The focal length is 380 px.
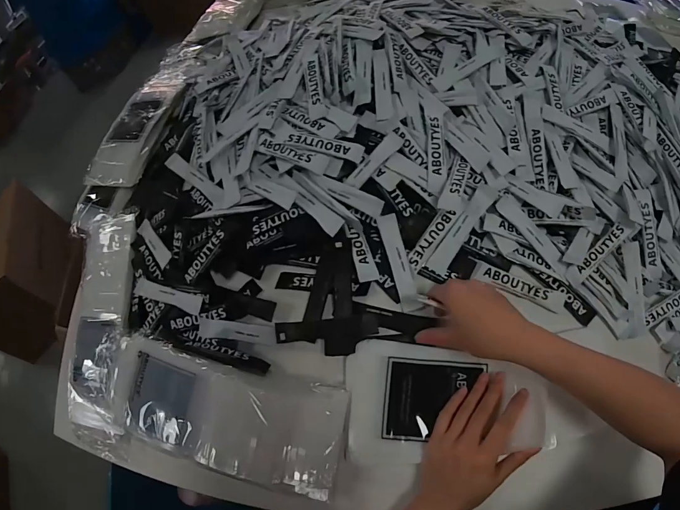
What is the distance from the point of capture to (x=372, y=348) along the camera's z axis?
398mm

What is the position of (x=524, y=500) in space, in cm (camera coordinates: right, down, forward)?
(17.7, 25.7, 30.2)

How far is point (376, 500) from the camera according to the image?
1.110ft

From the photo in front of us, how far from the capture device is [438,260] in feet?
1.442

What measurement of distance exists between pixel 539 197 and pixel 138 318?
1.800ft

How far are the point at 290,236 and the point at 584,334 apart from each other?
0.383 m

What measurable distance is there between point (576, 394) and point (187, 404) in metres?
0.396

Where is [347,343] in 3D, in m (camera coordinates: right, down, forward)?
(0.007, 0.096, 0.413)

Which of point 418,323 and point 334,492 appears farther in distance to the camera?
point 418,323

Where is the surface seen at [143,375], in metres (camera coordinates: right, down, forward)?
(-0.248, 0.141, 0.409)

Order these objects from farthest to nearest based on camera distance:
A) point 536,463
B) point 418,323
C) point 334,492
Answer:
point 418,323, point 334,492, point 536,463

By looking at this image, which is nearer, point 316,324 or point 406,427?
point 406,427

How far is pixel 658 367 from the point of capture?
329mm

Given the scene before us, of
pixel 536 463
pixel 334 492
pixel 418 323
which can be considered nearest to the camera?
pixel 536 463

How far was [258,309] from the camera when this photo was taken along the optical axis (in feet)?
1.500

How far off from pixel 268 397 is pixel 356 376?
0.320 feet

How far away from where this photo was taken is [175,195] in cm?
51.6

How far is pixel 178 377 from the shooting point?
39.8 centimetres

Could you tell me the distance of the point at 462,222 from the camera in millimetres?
432

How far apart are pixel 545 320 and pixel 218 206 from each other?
1.459ft

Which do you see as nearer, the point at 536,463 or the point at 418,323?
the point at 536,463

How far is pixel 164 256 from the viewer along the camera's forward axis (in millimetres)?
481

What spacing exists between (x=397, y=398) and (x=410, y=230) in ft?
0.653
